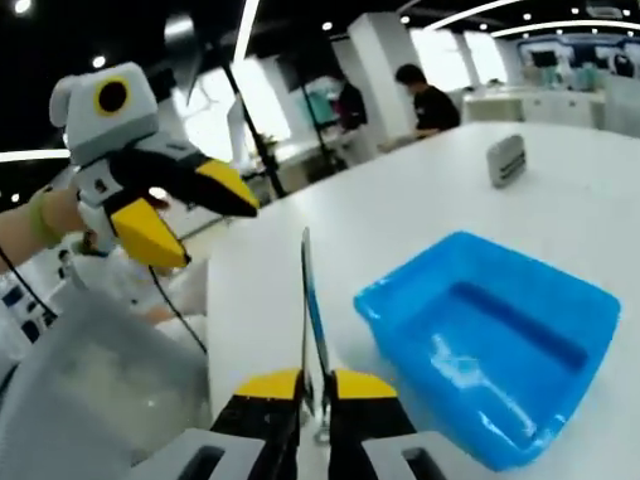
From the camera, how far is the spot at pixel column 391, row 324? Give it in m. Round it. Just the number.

0.22

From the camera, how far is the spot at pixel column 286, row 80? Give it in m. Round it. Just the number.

1.72

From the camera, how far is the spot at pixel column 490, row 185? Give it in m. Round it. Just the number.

0.40

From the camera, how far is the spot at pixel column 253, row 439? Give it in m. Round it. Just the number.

0.05

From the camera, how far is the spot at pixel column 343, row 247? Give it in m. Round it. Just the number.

0.39

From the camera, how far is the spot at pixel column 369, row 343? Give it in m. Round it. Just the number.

0.22

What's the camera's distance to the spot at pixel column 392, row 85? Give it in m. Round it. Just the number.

3.03

